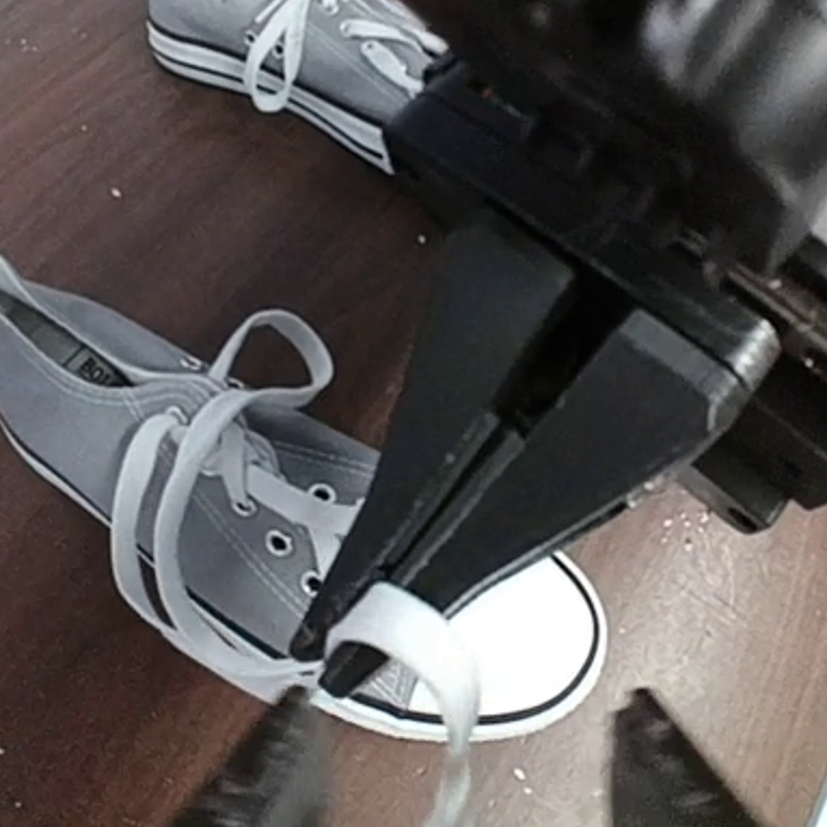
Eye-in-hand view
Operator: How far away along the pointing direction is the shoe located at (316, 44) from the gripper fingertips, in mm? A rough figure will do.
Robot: Approximately 287mm.
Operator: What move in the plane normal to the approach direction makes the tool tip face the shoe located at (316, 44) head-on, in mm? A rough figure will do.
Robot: I'd say 73mm left and 86mm up.
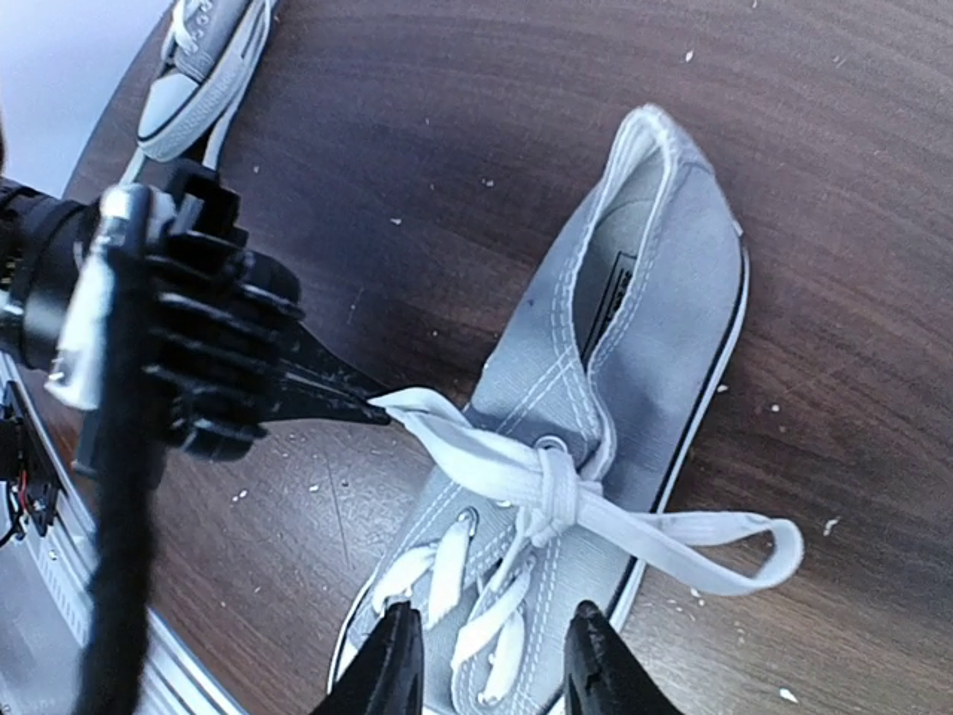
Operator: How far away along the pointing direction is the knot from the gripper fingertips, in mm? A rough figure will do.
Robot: Approximately 34mm.
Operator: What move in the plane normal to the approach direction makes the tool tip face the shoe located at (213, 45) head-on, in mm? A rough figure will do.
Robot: I'd say 195mm left and 177mm up.
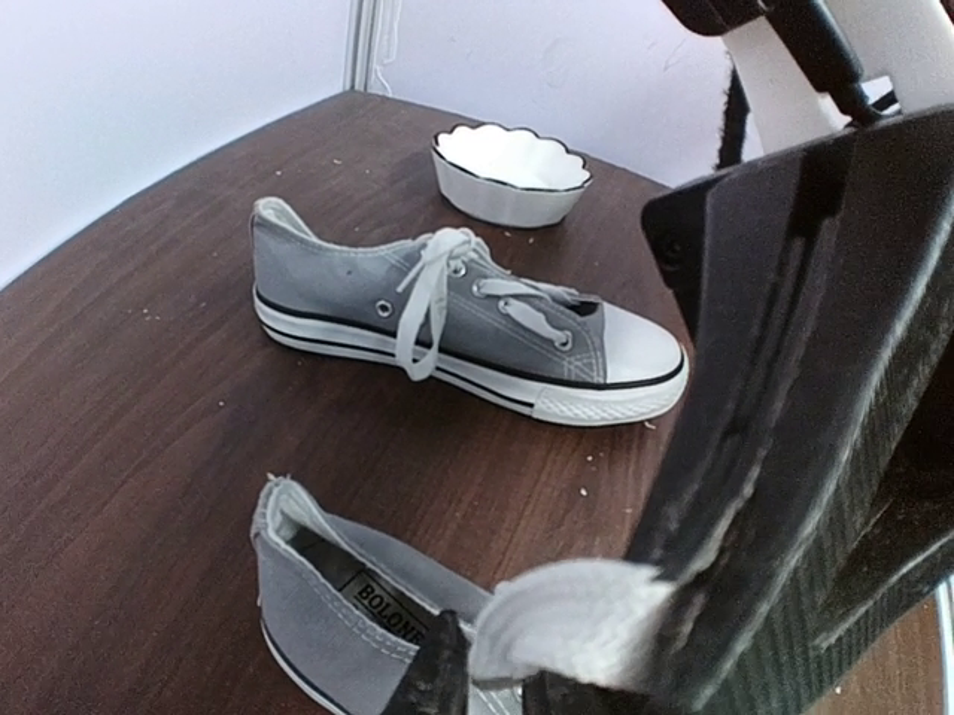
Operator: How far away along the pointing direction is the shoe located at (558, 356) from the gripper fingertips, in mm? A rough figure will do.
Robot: Approximately 164mm.
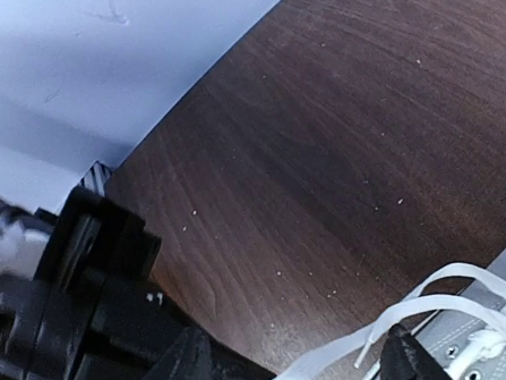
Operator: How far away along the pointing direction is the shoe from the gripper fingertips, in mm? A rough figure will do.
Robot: Approximately 53mm.
